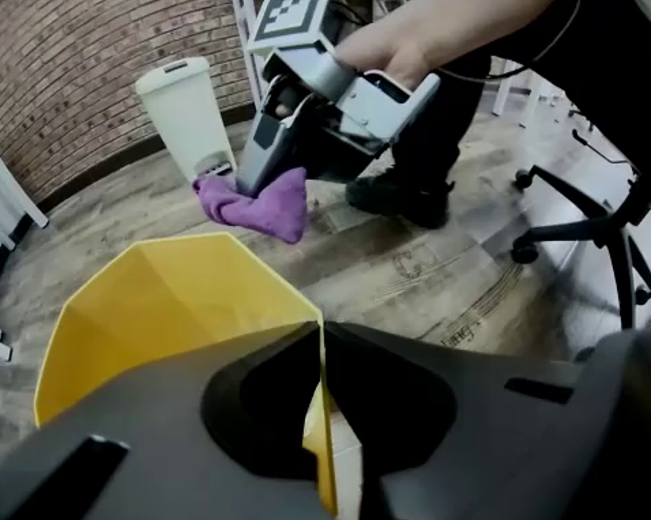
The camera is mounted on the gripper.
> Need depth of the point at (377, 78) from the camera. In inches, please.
4.4 in.
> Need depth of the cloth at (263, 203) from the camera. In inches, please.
6.4 in.
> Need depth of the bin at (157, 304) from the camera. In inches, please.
6.1 in.
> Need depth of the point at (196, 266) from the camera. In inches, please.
6.3 in.
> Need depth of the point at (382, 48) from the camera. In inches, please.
3.9 in.
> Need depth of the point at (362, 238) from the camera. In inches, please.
19.2 in.
